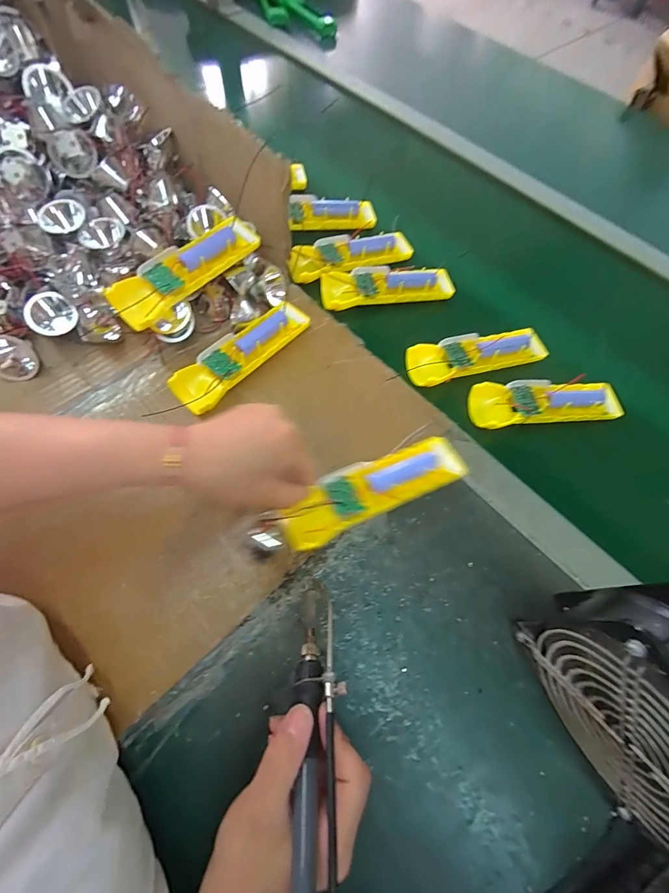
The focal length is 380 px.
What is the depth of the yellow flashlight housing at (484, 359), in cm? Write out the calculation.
Endpoints: (405, 369), (539, 337)
Actual size ~ 15.6 cm
Apparent size = sqrt((539 - 405)**2 + (369 - 337)**2) = 138 px
Depth = focal length * actual size / apparent size = 380 * 15.6 / 138 = 43.0 cm
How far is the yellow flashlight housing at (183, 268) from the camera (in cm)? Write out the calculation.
Endpoints: (117, 315), (250, 227)
Actual size ~ 16.5 cm
Apparent size = sqrt((250 - 117)**2 + (315 - 227)**2) = 159 px
Depth = focal length * actual size / apparent size = 380 * 16.5 / 159 = 39.4 cm
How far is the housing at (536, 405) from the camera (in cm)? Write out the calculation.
Endpoints: (467, 406), (618, 399)
Actual size ~ 16.2 cm
Apparent size = sqrt((618 - 467)**2 + (406 - 399)**2) = 151 px
Depth = focal length * actual size / apparent size = 380 * 16.2 / 151 = 40.8 cm
